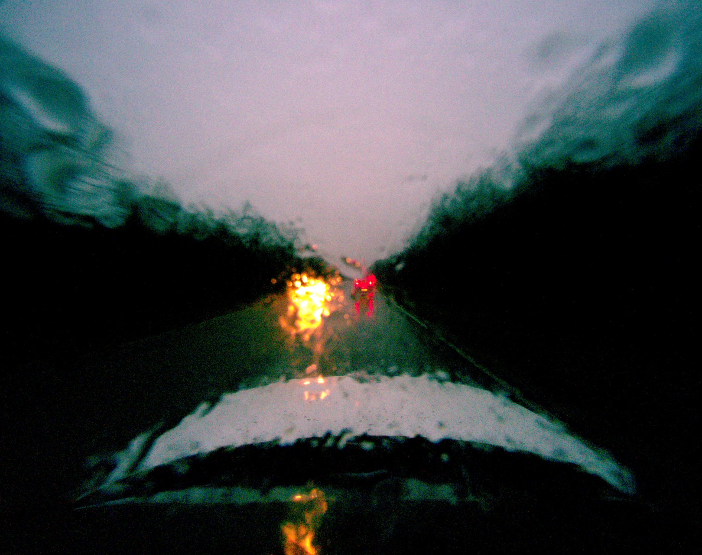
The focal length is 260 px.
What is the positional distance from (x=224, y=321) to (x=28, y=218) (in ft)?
28.4

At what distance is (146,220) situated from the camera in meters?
12.9

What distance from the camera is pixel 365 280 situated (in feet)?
73.5

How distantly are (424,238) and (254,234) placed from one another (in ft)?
67.5

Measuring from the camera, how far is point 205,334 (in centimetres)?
731

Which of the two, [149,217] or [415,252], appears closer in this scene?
[149,217]

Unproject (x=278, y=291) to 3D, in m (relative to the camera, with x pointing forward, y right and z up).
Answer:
(28.67, -8.45, -1.70)

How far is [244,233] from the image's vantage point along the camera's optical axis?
81.1 feet

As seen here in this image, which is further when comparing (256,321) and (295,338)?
(256,321)

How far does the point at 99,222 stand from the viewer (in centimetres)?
1279

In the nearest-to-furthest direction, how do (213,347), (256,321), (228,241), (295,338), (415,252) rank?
(213,347), (295,338), (256,321), (228,241), (415,252)

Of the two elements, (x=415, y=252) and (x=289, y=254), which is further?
(x=289, y=254)

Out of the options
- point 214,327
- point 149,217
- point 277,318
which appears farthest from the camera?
point 149,217

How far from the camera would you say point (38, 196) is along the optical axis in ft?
32.7

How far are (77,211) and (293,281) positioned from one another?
3146 centimetres

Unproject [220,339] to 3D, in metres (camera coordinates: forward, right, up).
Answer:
(6.71, -3.47, -1.60)

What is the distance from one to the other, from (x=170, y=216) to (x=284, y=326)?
11.4m

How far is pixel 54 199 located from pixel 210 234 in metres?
9.25

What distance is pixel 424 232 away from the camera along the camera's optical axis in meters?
26.6

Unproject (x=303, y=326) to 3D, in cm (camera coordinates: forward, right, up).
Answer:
(820, -165, -156)

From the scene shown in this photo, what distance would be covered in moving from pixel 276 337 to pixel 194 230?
14834 mm

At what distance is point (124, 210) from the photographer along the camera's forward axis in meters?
14.4

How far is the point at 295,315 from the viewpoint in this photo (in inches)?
423
